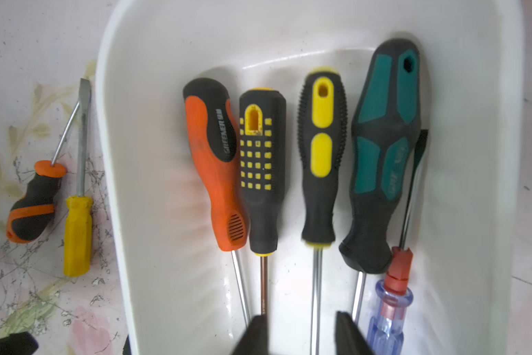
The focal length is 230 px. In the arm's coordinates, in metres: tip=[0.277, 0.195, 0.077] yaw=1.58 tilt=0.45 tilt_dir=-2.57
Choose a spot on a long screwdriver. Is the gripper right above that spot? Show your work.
Long screwdriver: at (321, 110)
Spot straight below the gripper: (323, 267)
Gap right in the image ≈ 0.003 m
Gap up in the image ≈ 0.088 m
Image right, in the arm's axes = (cos(yaw), sin(yaw)) = (cos(1.58), sin(1.58)) = (-0.009, 1.000)
Image up, in the arm's axes = (-sin(yaw), cos(yaw)) = (-1.000, -0.009)
Move = gap right × image right + gap up × image up = 0.003 × (-0.009, 1.000) + 0.088 × (-1.000, -0.009) = (-0.088, 0.002) m
Goal = tip + move = (0.277, 0.195) + (-0.088, 0.002) = (0.189, 0.197) m
Distance to move = √((-0.088)² + 0.002²) = 0.088 m
Lined up (within 0.02 m)? 0.088 ≥ 0.02, so no
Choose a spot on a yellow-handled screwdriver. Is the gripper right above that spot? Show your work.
Yellow-handled screwdriver: at (79, 218)
Spot straight below the gripper: (323, 267)
Gap right in the image ≈ -0.214 m
Gap up in the image ≈ 0.021 m
Image right, in the arm's axes = (cos(yaw), sin(yaw)) = (cos(1.58), sin(1.58)) = (-0.009, 1.000)
Image up, in the arm's axes = (-sin(yaw), cos(yaw)) = (-1.000, -0.009)
Move = gap right × image right + gap up × image up = -0.214 × (-0.009, 1.000) + 0.021 × (-1.000, -0.009) = (-0.019, -0.214) m
Goal = tip + move = (0.277, 0.195) + (-0.019, -0.214) = (0.258, -0.019) m
Distance to move = √((-0.019)² + (-0.214)²) = 0.215 m
Lined up (within 0.02 m)? 0.215 ≥ 0.02, so no
